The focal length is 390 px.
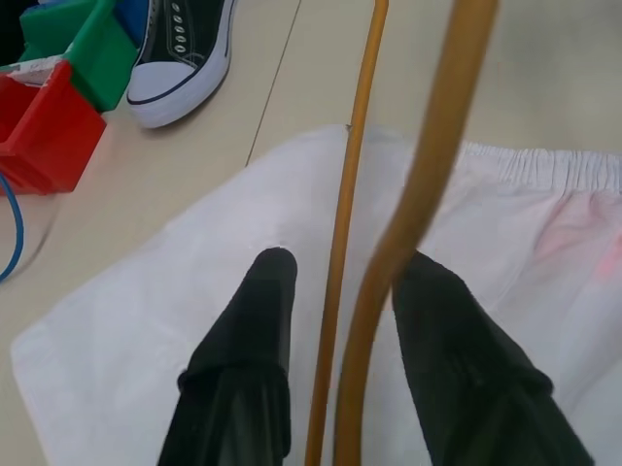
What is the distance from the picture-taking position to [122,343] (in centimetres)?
26.6

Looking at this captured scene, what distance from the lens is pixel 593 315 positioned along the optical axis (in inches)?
7.87

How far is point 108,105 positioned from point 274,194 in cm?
27.9

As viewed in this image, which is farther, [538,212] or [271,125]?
[271,125]

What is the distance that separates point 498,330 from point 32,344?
339 millimetres

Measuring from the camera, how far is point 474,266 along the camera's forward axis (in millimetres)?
226

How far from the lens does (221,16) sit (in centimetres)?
43.1

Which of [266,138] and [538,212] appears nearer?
[538,212]

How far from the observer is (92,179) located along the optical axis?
0.386 meters

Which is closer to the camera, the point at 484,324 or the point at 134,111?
the point at 484,324

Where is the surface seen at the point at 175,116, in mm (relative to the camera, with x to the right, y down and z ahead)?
(-131, -116, 370)

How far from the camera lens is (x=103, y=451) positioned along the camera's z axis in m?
0.231

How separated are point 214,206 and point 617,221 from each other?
0.866 ft

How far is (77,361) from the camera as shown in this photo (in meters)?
0.270

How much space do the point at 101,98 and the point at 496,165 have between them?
0.410 metres

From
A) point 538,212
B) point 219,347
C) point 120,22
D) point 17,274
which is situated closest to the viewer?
point 219,347

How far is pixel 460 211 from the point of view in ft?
0.802

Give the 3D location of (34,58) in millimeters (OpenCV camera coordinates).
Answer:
(-355, -228, 485)

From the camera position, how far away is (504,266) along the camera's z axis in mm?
222

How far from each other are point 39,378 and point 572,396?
0.336m

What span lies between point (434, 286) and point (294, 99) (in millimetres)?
319

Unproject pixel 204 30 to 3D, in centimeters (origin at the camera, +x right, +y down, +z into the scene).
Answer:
(-11.4, -22.2, 40.9)

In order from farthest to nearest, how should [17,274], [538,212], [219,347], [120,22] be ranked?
[120,22]
[17,274]
[538,212]
[219,347]
